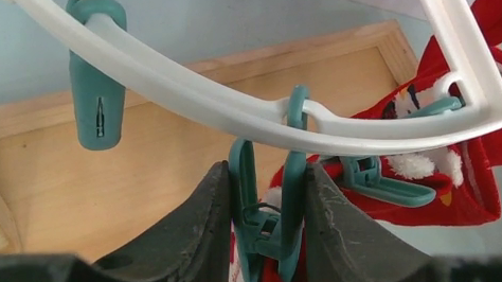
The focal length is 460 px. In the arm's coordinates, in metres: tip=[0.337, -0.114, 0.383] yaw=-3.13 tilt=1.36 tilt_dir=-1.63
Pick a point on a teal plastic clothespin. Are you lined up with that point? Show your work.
Teal plastic clothespin: pixel (99, 93)
Spot straight below the gripper: (269, 173)
Error right in the image ≈ -0.054 m
Error up in the image ≈ 0.008 m
Image right, in the arm's axes = (cos(yaw), sin(yaw)) = (cos(-3.13), sin(-3.13)) = (-1.000, -0.012)
Image up, in the arm's axes = (-sin(yaw), cos(yaw)) = (0.012, -1.000)
Move = error right × image right + error up × image up = -0.054 × (-1.000, -0.012) + 0.008 × (0.012, -1.000) = (0.054, -0.007) m
New position = tip + move = (0.337, -0.114) + (0.054, -0.007) = (0.391, -0.121) m
Distance to move = √(0.054² + (-0.007)²) = 0.054 m
Lined up (within 0.02 m)? 0.054 ≥ 0.02, so no
